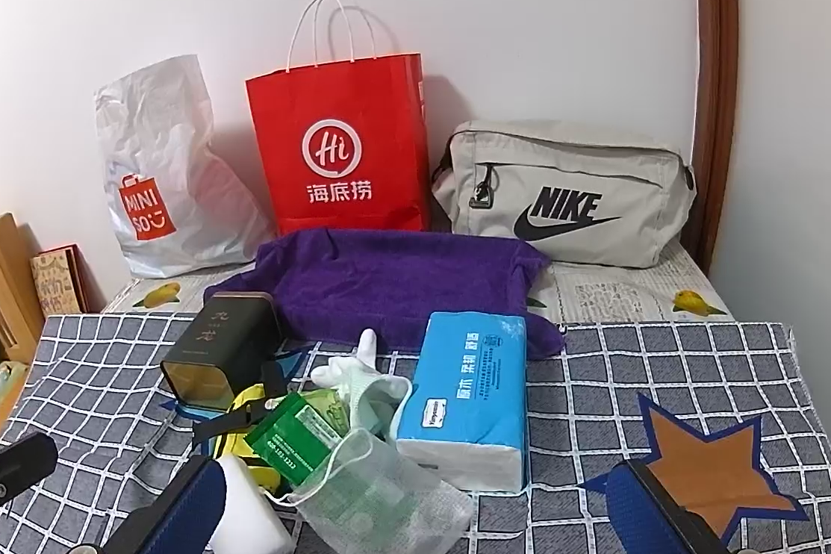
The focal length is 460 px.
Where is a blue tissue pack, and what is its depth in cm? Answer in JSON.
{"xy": [463, 422], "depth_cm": 31.6}
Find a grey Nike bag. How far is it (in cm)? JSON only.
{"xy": [583, 193], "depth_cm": 56.1}
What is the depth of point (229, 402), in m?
0.41
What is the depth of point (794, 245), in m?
0.48
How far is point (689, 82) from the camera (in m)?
0.60
